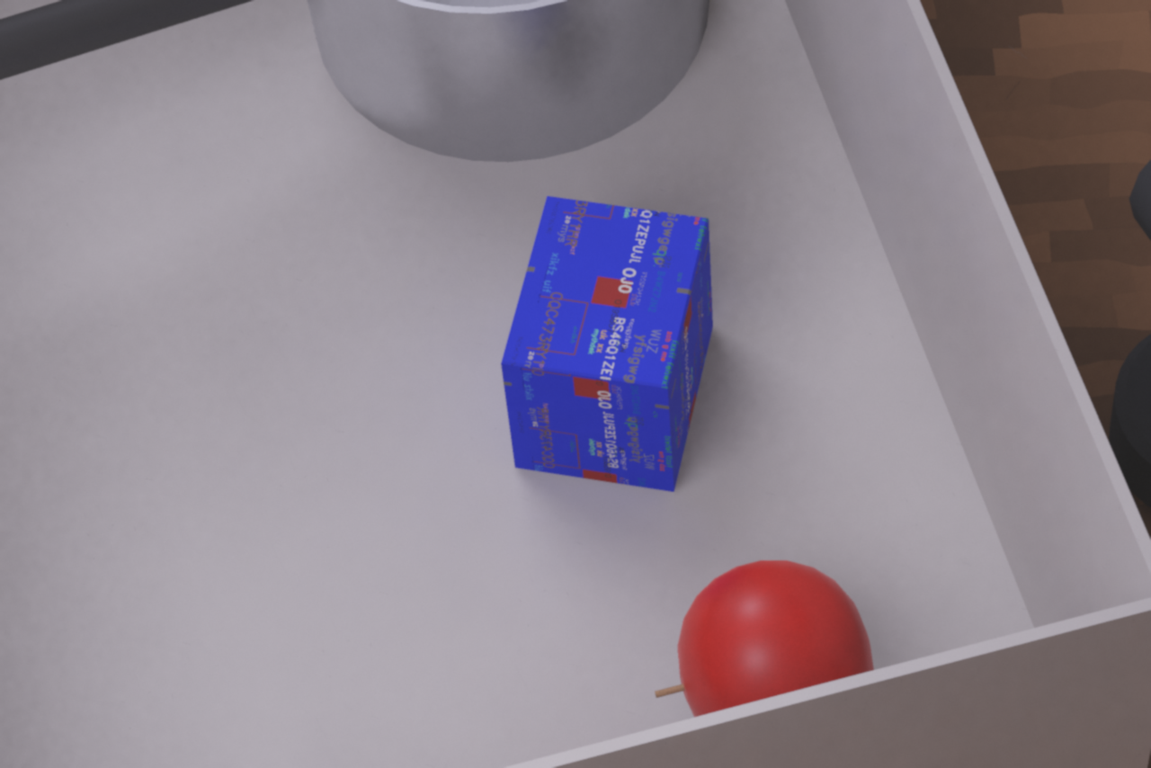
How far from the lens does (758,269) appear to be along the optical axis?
1.305 meters

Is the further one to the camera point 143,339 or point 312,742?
point 143,339

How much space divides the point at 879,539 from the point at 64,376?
32.3 centimetres

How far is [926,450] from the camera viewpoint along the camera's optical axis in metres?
1.254

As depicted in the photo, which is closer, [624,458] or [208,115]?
[624,458]

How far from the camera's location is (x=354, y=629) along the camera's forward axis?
4.018 feet

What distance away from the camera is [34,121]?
1.368m

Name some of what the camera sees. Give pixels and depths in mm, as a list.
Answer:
- box (609,343): 1203 mm

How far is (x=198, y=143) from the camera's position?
1.356 metres

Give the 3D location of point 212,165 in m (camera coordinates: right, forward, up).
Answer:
(-0.147, 1.350, 0.088)

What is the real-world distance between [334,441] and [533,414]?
9.0cm

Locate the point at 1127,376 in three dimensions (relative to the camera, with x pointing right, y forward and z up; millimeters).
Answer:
(203, 1229, 3)

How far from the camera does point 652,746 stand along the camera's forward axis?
1.007m

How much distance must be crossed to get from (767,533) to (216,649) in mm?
208

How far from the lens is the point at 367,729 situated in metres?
1.201

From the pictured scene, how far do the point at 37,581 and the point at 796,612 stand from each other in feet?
0.973

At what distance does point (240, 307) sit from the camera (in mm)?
1309
